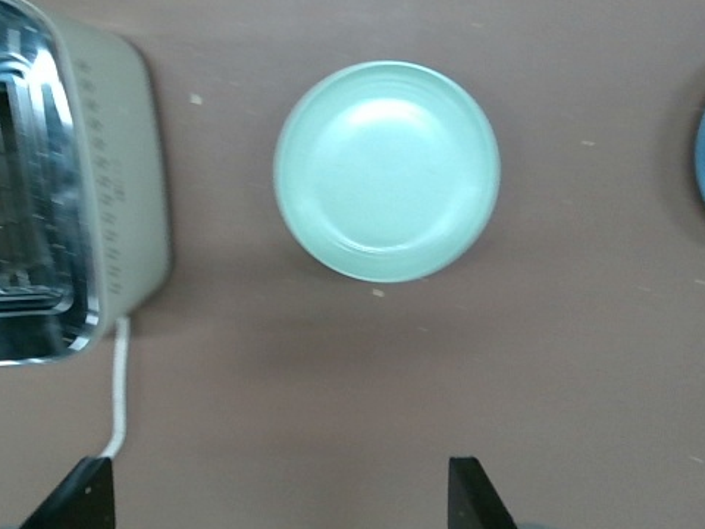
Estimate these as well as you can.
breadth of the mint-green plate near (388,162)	20cm
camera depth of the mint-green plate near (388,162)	53cm
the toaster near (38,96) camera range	36cm
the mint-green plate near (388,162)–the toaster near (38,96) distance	30cm
